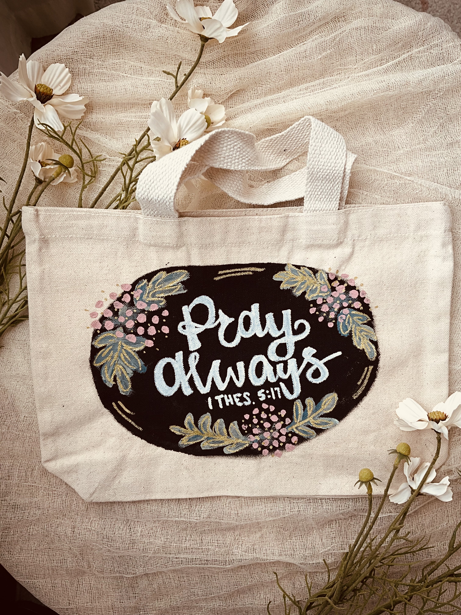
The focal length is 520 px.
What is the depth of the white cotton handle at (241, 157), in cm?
36.9
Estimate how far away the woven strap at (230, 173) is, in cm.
36.9
